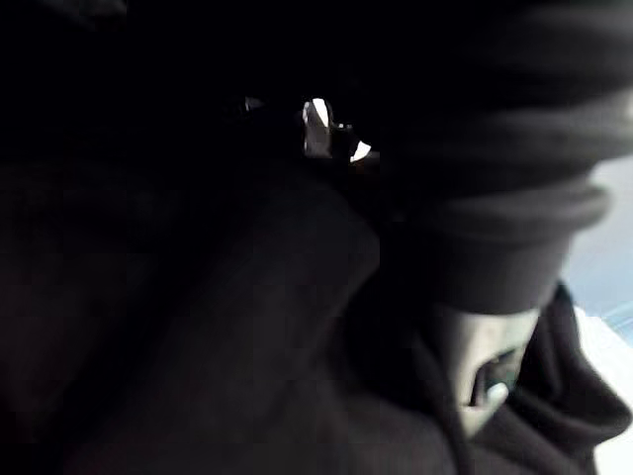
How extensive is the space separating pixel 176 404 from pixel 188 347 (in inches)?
0.59

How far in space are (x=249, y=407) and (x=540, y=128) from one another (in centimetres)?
11.7

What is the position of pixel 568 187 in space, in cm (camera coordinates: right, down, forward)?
(7.6, -1.9, 9.4)

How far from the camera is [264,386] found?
0.289 feet

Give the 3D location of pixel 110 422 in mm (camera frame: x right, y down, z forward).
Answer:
(-58, 47, 80)

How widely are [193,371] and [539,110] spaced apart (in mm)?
126

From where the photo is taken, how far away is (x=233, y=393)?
8.7 centimetres

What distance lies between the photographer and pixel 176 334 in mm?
92

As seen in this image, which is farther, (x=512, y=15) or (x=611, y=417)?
(x=611, y=417)

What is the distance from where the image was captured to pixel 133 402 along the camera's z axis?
83 millimetres

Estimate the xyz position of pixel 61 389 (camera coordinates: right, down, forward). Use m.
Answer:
(-0.076, 0.041, 0.086)

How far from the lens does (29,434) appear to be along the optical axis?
0.239 ft

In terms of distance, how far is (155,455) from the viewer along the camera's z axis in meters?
0.078

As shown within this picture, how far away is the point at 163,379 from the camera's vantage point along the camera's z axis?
0.283 feet

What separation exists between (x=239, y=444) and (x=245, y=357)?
23 mm

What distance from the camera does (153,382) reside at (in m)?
0.086

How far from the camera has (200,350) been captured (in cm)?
9.0

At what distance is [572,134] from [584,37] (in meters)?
0.025
